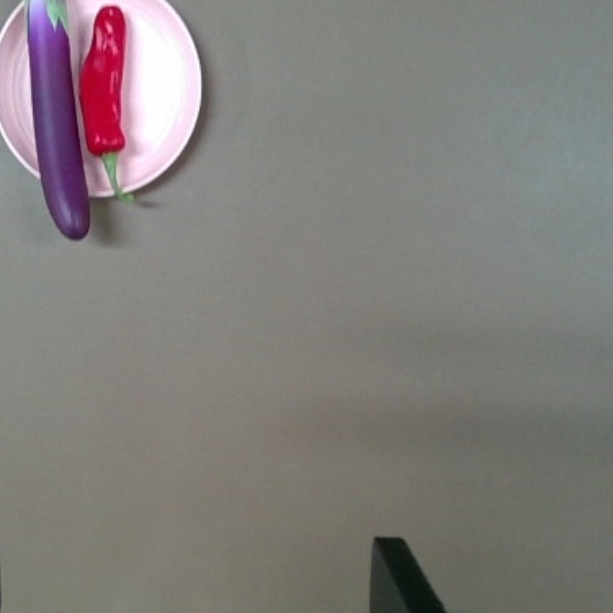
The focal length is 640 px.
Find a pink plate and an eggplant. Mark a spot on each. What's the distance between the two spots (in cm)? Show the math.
Pink plate: at (164, 74), depth ≈ 59.3 cm
Eggplant: at (62, 175), depth ≈ 55.9 cm
Offset in the image plane ≈ 13.5 cm
Depth offset = 59.3 - 55.9 = 3.4 cm
Total distance = sqrt(offset in the image plane^2 + depth offset^2) = sqrt(13.5^2 + 3.4^2) = 13.9 cm
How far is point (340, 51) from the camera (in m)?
0.590
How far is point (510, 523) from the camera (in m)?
0.661
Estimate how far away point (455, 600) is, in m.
0.678
